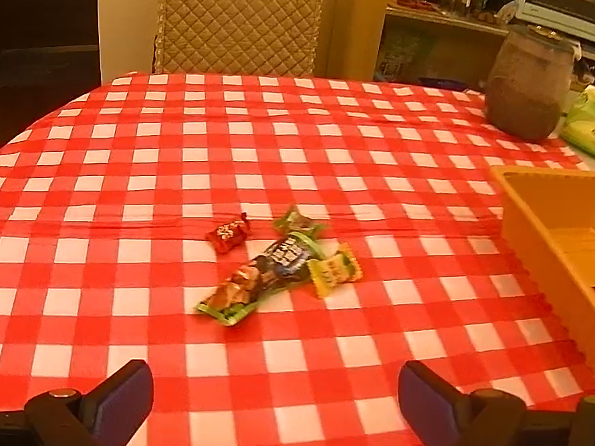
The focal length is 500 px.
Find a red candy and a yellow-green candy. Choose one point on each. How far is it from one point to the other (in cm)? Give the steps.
Red candy: at (228, 234), depth ≈ 41.4 cm
Yellow-green candy: at (335, 271), depth ≈ 39.5 cm
Difference in the image plane ≈ 9.2 cm
Depth difference = 41.4 − 39.5 = 1.9 cm
Total distance = √(difference in the image plane² + depth difference²) = √(9.2² + 1.9²) = 9.4 cm
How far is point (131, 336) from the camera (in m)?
0.341
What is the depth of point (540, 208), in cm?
48.0
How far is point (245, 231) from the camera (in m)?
0.422
